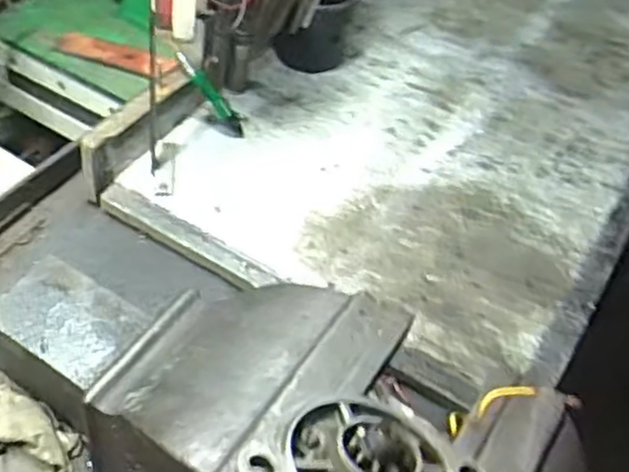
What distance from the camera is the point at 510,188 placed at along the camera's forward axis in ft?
3.517

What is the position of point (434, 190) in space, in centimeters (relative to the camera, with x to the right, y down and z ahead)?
(15.7, -6.1, 104.4)

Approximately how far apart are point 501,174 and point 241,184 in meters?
0.372

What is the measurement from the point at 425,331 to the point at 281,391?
0.394 m

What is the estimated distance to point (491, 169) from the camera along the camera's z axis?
1.097 meters

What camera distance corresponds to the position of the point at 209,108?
107.4cm

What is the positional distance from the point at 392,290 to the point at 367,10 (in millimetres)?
658

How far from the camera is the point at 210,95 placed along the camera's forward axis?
1.026 metres

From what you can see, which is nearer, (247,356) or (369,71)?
(247,356)

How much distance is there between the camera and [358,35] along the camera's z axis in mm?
1307

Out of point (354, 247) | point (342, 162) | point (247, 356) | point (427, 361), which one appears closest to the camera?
point (247, 356)

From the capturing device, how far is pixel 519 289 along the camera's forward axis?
2.995 feet

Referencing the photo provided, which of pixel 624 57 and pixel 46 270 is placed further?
pixel 624 57

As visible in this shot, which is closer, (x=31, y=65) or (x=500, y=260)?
(x=500, y=260)

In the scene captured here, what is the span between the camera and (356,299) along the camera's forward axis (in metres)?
0.553

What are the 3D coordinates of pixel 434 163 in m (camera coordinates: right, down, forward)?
(0.162, -0.102, 1.084)

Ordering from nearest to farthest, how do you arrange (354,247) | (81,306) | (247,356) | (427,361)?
(247,356), (81,306), (427,361), (354,247)

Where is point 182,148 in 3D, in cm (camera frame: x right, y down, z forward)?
(-18.9, -12.5, 100.8)

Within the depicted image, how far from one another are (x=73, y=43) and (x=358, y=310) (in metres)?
1.016

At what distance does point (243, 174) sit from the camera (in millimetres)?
1003

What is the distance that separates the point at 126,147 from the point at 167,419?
536 mm

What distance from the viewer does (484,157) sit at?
1110 mm

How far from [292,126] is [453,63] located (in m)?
0.346
